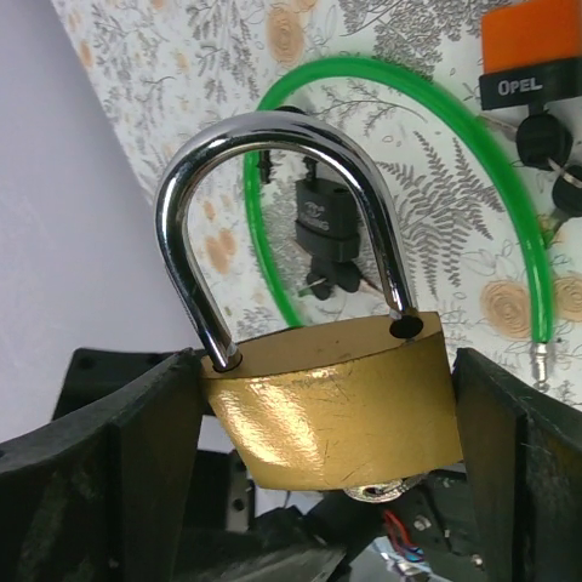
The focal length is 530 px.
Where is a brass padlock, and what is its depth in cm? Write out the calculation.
Pixel: (332, 403)
Endpoints: (203, 341), (407, 279)
Span in pixels = sqrt((407 - 203)**2 + (341 - 279)**2) = 213 px
Physical span ~ 5.4 cm
Distance = focal length * physical span / span in pixels = 530 * 5.4 / 213 = 13.4 cm
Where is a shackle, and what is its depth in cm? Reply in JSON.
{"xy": [264, 130], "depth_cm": 11.2}
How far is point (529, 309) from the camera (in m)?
0.302
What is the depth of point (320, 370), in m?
0.127
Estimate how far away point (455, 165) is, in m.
0.300
